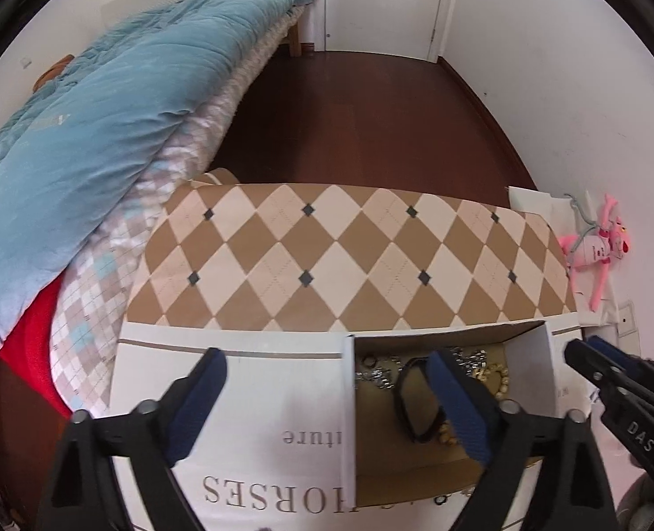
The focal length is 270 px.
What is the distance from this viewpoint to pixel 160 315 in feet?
0.804

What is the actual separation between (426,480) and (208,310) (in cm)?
25.1

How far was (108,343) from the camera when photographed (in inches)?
8.98

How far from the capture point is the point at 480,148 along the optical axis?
107.7cm

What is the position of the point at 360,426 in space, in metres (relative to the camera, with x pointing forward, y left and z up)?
(0.203, -0.029, -0.138)

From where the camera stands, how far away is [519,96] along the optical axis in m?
0.821

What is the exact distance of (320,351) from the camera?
235mm

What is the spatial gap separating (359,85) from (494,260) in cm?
143.0

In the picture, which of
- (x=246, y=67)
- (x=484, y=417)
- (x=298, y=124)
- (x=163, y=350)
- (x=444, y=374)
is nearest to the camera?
(x=484, y=417)

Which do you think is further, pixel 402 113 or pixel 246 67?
pixel 402 113

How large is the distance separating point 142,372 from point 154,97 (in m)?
0.340

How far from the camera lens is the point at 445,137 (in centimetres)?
108.8

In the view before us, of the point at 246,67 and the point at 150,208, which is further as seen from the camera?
the point at 246,67

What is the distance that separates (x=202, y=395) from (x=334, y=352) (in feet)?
0.549

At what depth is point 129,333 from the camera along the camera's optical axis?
234mm

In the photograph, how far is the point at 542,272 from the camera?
27.4cm

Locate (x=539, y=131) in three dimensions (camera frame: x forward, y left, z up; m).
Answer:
(0.758, -0.874, 0.559)

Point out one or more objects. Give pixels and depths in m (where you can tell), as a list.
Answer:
- open cardboard box (348, 398): 0.154 m
- blue quilt (85, 106)
- black bangle (413, 405)
- wooden bead string (495, 376)
